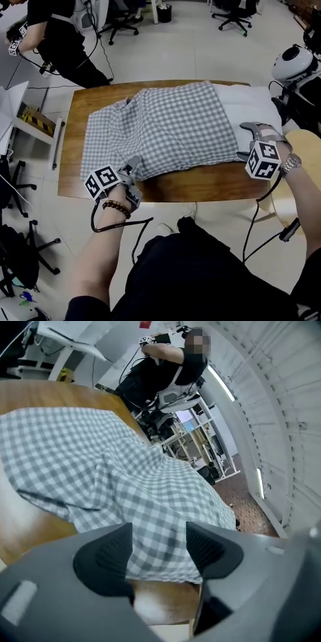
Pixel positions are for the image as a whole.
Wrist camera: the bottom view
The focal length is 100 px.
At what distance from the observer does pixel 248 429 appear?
2.28m

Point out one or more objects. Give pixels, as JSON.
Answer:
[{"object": "checked hem", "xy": [158, 547]}]

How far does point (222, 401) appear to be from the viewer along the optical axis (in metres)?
2.35

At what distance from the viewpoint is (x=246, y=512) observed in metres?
3.11

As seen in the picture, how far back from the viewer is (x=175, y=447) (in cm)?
314.9

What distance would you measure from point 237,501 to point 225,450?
2447 mm

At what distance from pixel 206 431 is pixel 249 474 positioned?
2728 millimetres

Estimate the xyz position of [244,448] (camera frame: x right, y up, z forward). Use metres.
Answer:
(3.018, 1.141, 2.841)

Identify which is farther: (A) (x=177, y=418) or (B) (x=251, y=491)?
(B) (x=251, y=491)

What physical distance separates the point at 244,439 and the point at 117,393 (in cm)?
385.8

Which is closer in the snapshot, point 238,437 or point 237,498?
point 238,437

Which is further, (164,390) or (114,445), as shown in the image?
(164,390)

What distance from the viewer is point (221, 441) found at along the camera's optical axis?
274.5 cm

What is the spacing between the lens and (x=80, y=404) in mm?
184

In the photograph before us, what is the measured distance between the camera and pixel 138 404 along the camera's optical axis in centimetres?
64.2

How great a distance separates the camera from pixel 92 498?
132 mm

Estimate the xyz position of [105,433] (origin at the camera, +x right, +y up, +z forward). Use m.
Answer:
(-0.137, 0.119, 0.215)

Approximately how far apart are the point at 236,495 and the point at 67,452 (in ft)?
17.72
